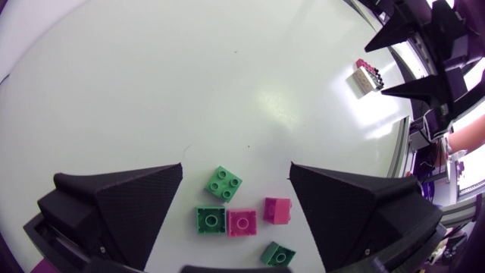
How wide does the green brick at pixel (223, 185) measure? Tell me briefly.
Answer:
Just about 3.0 cm.
